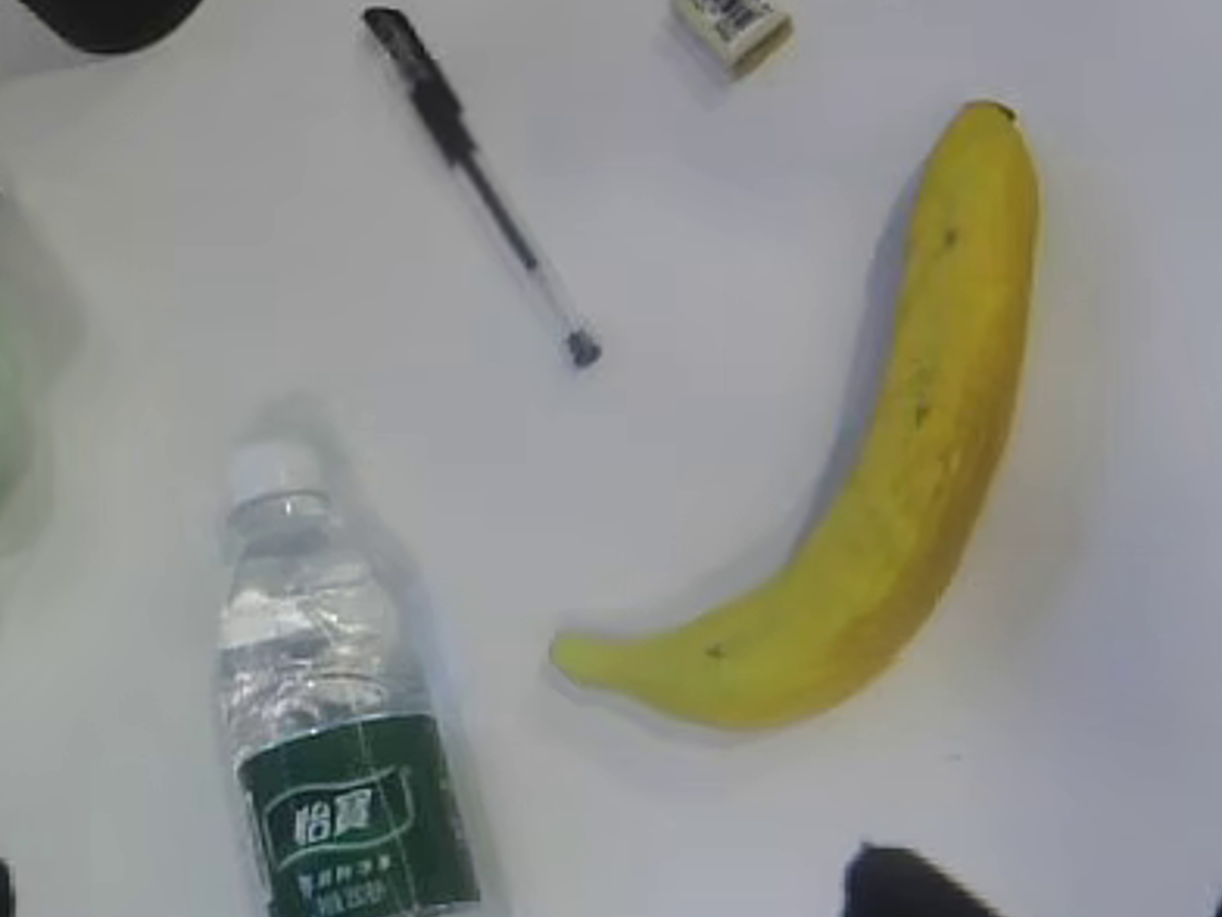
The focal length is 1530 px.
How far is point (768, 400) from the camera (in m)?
0.451
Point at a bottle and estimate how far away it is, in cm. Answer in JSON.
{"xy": [331, 731], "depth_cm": 42.5}
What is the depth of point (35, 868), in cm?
51.7
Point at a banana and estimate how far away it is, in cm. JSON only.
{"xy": [774, 656], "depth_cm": 40.5}
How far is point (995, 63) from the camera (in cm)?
44.4
